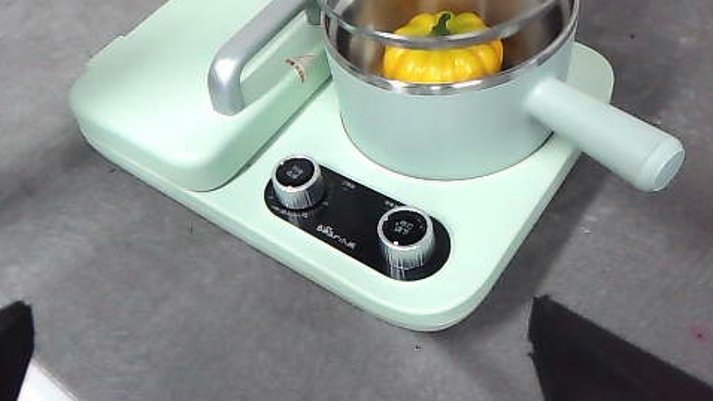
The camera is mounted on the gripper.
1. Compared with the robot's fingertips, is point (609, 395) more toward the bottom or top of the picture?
bottom
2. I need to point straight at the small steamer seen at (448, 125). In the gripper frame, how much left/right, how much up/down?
10.0 cm right; 5.4 cm down
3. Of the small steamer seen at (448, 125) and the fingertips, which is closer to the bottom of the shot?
the fingertips
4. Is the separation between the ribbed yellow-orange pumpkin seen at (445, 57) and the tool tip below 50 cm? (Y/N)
Y
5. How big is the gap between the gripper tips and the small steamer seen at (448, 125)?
~29.9 cm
